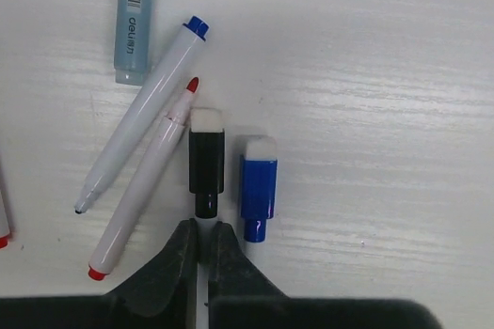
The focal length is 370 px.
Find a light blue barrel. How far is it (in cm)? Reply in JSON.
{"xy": [133, 14], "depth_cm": 11.9}
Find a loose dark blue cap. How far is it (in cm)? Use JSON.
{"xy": [259, 189], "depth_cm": 13.6}
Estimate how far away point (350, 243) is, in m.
0.155
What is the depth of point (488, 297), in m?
0.166
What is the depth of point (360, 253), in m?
0.157
